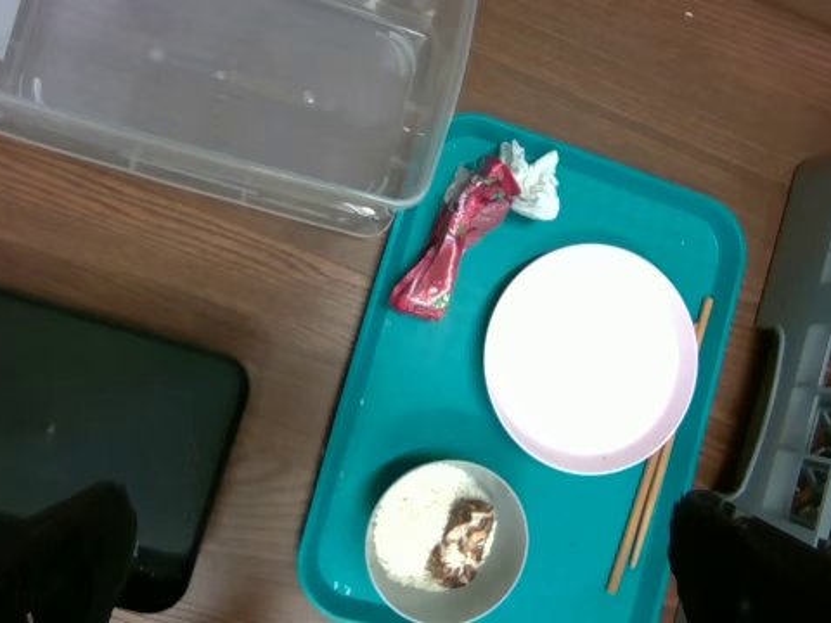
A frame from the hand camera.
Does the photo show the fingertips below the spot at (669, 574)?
no

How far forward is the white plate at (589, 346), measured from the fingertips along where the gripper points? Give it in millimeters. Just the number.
343

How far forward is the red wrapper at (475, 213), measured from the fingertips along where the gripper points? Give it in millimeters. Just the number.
343

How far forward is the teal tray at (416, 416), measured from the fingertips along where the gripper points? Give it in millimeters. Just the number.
299

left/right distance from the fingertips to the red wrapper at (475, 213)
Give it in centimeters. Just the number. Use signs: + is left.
-5.3

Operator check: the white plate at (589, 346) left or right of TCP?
right

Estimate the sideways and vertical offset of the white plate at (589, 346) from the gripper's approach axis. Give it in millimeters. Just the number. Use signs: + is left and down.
-156, 162

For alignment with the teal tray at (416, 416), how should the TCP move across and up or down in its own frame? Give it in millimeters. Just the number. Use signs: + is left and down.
-10, 201

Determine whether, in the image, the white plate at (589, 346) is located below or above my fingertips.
above

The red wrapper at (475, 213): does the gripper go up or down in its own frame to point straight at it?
down

